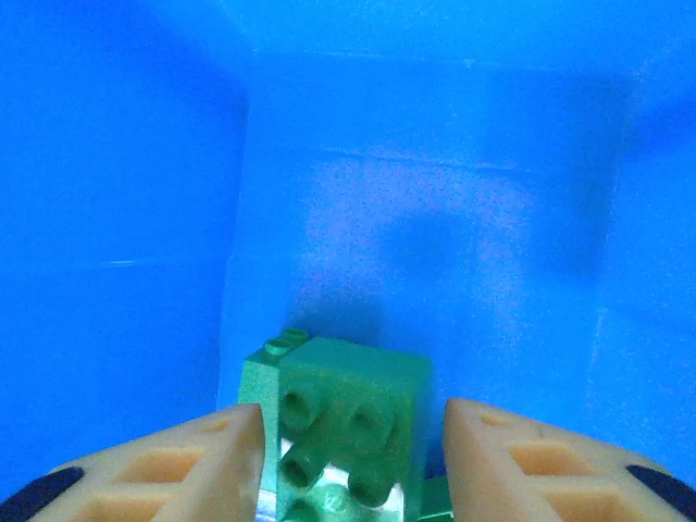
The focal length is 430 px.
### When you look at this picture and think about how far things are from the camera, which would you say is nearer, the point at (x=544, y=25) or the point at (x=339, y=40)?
That would be the point at (x=544, y=25).

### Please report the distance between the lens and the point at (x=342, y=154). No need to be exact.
Around 0.15 m.

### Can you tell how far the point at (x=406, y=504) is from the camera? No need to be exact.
0.10 m, roughly.

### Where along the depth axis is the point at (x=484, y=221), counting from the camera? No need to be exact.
It's about 0.14 m away.

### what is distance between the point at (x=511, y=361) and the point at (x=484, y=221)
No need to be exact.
It comes to 0.05 m.

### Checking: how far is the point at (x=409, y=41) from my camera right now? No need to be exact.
0.13 m or so.

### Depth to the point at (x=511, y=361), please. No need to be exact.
0.14 m.

